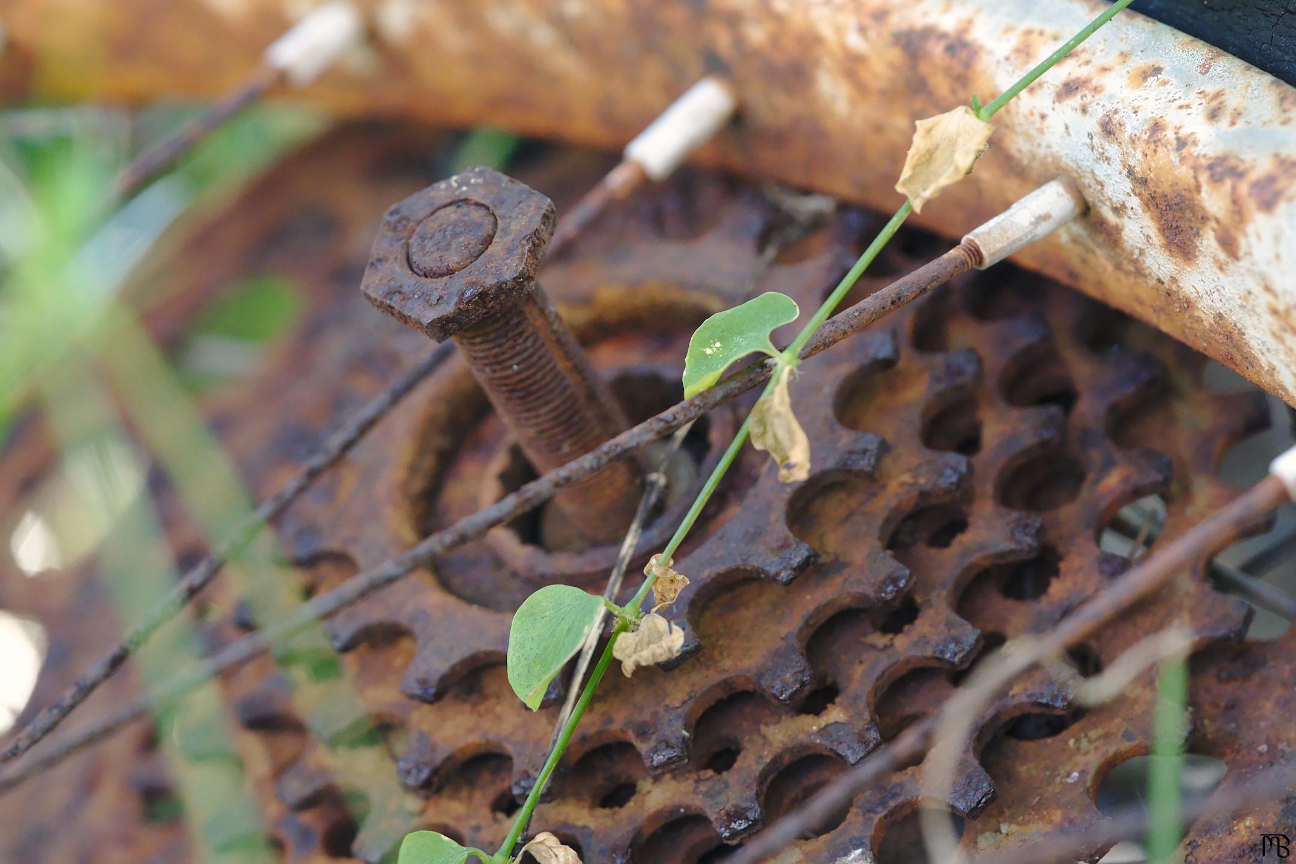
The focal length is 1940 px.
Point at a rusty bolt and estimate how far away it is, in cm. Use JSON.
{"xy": [505, 328], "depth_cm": 18.8}
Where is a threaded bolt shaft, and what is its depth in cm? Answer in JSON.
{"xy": [554, 408], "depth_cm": 19.9}
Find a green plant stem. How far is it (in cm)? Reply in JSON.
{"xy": [782, 360], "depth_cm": 16.7}
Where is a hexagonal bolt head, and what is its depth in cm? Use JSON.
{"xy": [459, 250], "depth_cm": 18.1}
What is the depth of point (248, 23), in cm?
27.1
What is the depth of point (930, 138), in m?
0.170
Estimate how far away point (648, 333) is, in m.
0.232
